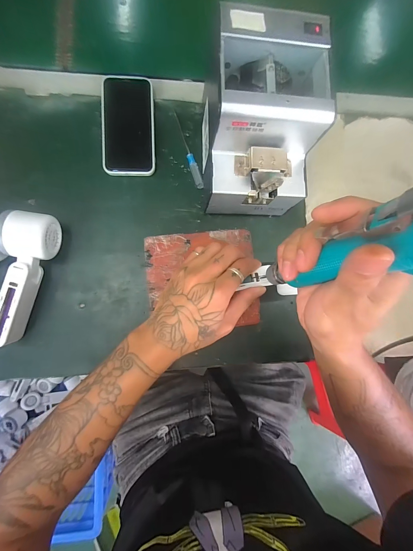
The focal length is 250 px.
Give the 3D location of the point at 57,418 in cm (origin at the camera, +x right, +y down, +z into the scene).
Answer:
(-15.4, 14.7, 26.1)

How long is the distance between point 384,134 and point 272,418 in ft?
1.82

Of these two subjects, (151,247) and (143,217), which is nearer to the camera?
(151,247)

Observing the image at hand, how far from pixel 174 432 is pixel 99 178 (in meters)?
0.44

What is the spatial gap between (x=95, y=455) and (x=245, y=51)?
464mm

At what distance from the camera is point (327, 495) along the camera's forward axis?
3.643 ft

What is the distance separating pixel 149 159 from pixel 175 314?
244 mm

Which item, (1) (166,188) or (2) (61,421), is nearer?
(2) (61,421)

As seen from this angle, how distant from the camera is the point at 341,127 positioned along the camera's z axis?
42.5cm

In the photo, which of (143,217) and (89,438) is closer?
(89,438)

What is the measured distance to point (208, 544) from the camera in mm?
226

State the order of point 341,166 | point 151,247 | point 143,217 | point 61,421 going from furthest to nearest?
point 341,166 > point 143,217 > point 151,247 > point 61,421

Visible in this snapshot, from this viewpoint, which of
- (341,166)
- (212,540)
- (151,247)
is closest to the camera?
(212,540)

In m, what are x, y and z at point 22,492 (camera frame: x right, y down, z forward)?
(-0.172, 0.203, 0.237)

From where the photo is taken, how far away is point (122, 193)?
0.37 meters

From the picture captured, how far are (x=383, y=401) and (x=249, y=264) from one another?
0.662 ft

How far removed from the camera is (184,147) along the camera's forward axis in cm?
39.1

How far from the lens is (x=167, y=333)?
0.27m

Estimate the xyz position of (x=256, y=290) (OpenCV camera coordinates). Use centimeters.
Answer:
(6.0, 1.8, 30.3)

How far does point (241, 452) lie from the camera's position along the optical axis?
374 mm

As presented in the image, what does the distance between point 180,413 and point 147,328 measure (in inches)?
10.51

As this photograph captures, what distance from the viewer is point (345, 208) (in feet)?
0.55

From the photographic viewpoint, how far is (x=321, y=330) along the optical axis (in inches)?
7.99
